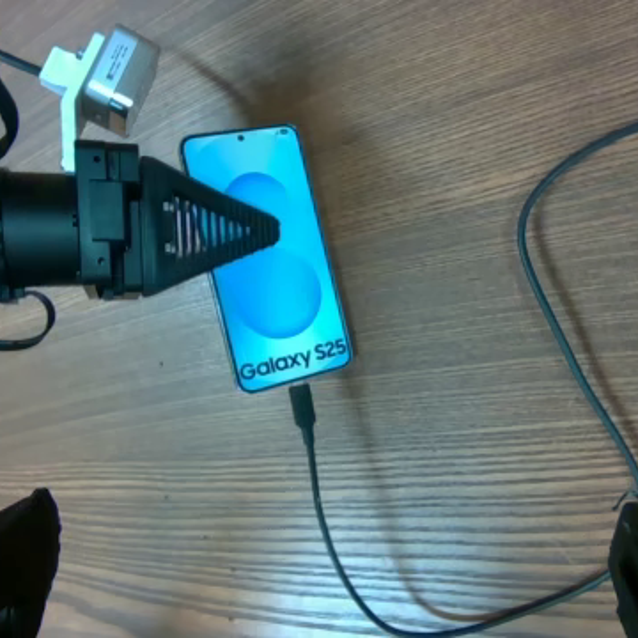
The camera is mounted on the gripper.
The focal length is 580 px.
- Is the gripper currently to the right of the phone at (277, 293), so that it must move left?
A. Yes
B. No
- A.
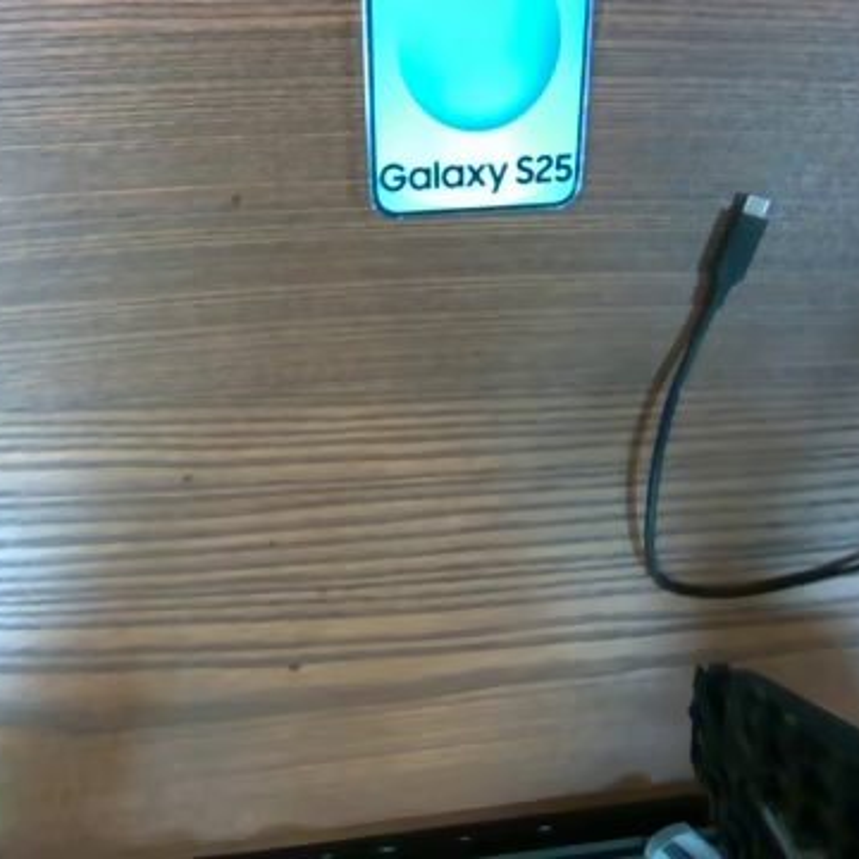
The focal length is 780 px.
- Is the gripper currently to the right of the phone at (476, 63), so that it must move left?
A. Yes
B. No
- B.
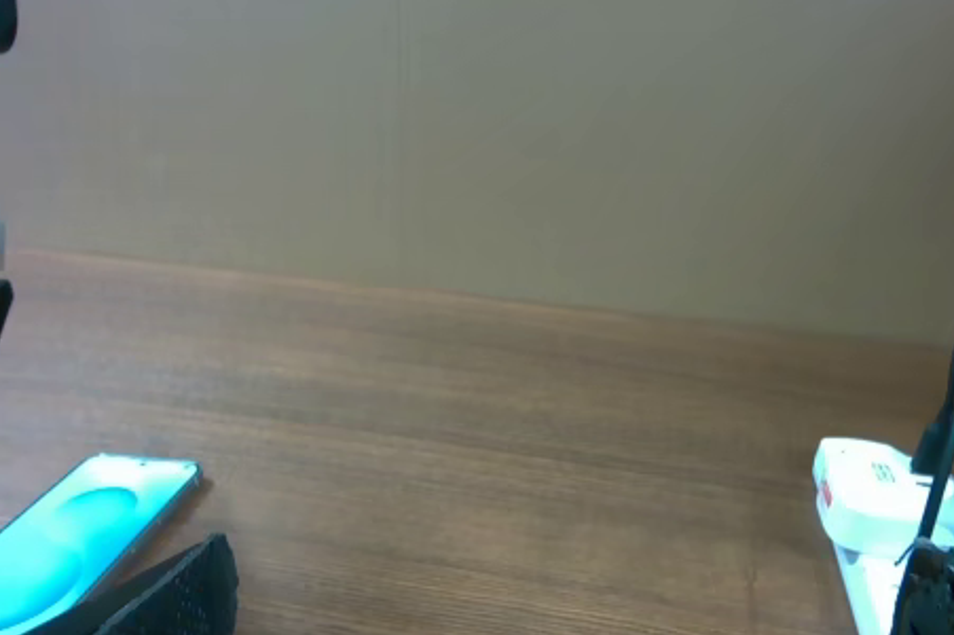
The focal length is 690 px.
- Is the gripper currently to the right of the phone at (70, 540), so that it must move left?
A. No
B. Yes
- B.
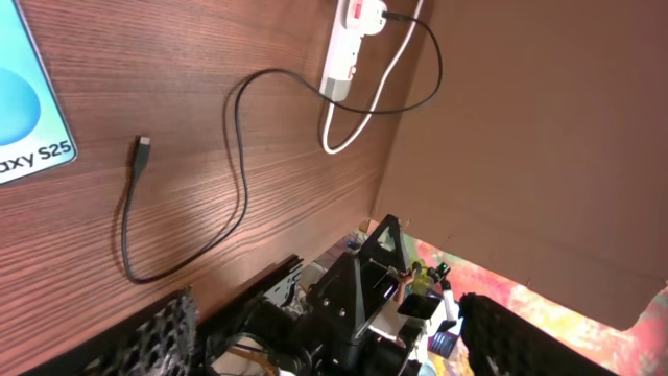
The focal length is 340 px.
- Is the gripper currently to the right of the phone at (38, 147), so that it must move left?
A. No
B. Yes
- B.
